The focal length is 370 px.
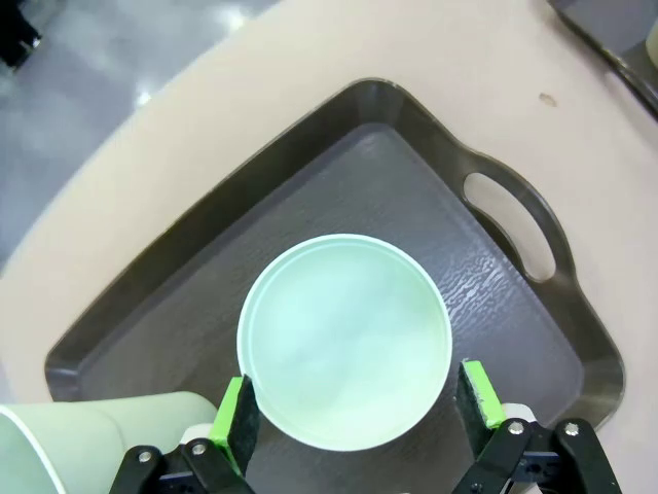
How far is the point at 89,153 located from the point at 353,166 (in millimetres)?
1605

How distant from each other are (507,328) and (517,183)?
0.091 metres

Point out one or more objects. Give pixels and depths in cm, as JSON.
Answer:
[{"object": "handle cut-out", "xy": [519, 221], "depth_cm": 23.2}, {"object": "bowl", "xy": [344, 340], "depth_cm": 22.4}, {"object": "grey textured mat", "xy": [411, 185], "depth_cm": 24.7}]

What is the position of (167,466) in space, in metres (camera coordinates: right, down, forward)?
(-0.045, 0.060, 0.086)

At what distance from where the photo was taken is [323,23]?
0.962 ft

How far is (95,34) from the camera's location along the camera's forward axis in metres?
1.565

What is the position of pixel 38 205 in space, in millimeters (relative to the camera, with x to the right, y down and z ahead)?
(-1407, -228, 1420)

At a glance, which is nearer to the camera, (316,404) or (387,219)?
(316,404)

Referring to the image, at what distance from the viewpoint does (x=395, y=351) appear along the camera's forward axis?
0.213 meters

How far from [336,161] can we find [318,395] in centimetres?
15.8

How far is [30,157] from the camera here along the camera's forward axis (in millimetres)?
1503

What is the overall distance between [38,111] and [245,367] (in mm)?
2280

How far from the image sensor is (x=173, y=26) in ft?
4.670

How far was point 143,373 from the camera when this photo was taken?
26.1cm

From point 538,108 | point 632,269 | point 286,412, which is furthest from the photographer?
point 538,108

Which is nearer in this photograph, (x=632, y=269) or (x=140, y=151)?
(x=632, y=269)

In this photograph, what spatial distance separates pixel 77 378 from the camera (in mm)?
275

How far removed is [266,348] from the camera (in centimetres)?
20.3
